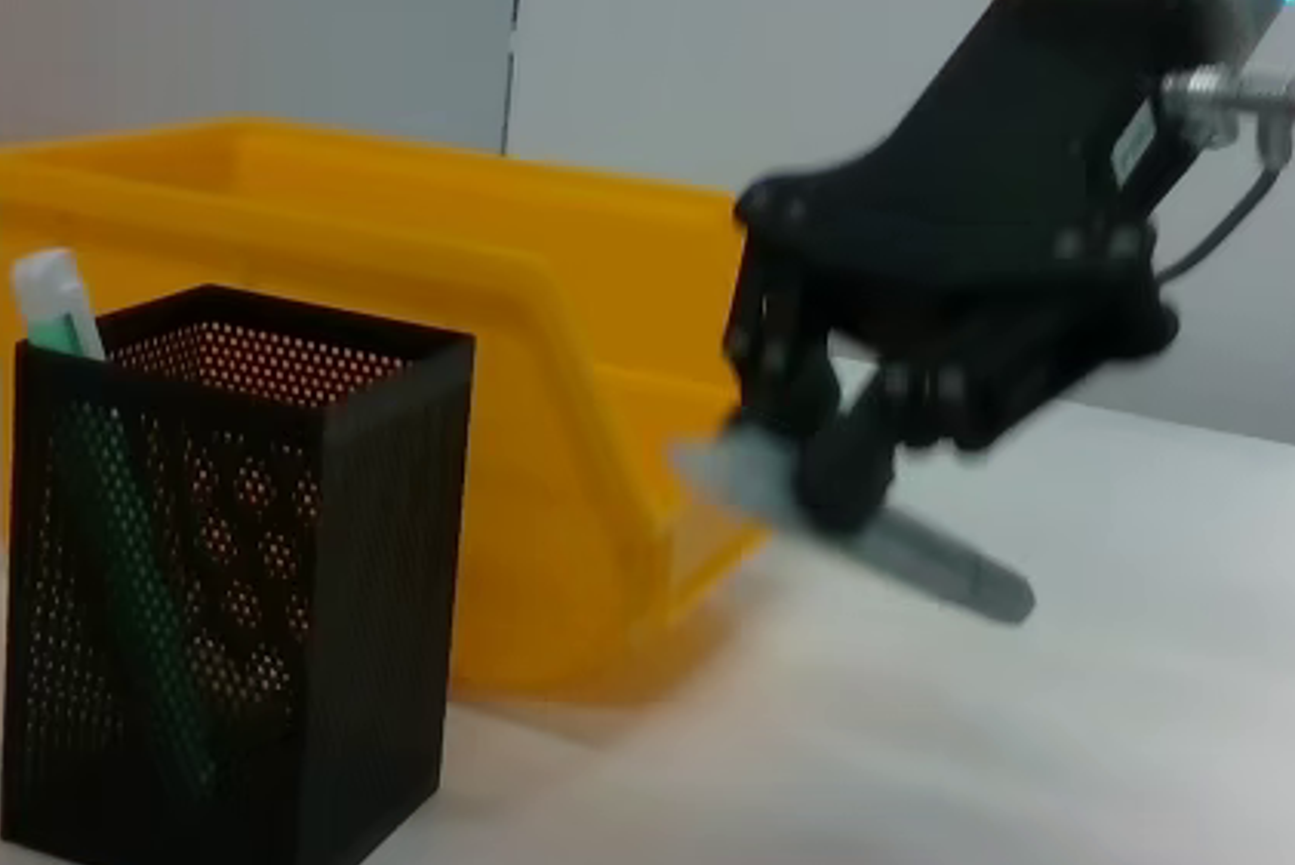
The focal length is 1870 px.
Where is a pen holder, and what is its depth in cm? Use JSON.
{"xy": [232, 487], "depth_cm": 36.6}
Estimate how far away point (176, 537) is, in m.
0.373
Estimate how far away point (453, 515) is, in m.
0.419
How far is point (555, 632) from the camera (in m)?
0.478
